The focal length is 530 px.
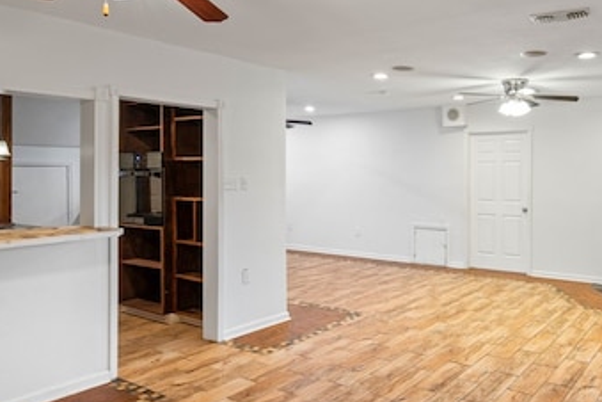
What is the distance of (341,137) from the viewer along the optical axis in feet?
29.1

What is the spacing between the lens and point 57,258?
3791mm

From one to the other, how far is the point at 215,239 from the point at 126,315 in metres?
1.60

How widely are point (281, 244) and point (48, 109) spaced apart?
13.9ft

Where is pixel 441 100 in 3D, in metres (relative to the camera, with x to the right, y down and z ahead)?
(1.94, -1.38, 6.96)

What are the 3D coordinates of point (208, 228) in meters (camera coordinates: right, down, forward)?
(-0.74, 0.21, 4.75)

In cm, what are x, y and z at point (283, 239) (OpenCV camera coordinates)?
(-13, 35, 521)

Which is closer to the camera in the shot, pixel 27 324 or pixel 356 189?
pixel 27 324

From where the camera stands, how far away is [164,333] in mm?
5070

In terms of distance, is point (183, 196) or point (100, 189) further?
point (183, 196)

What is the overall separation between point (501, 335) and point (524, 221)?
2.90 metres

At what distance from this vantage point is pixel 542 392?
337 centimetres

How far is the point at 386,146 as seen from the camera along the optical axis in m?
8.28

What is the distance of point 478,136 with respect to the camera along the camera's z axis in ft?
23.9

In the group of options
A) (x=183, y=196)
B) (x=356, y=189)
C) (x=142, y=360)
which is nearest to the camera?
(x=142, y=360)

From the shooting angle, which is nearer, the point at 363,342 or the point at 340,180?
the point at 363,342

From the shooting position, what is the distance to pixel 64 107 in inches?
302

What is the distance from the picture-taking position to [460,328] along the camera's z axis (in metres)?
4.78

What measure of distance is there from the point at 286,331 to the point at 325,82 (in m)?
2.56

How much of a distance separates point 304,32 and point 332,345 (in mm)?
2515

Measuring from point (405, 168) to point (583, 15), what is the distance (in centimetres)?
527

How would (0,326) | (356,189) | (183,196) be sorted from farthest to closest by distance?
(356,189), (183,196), (0,326)

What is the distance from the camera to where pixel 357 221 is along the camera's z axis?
8.70m
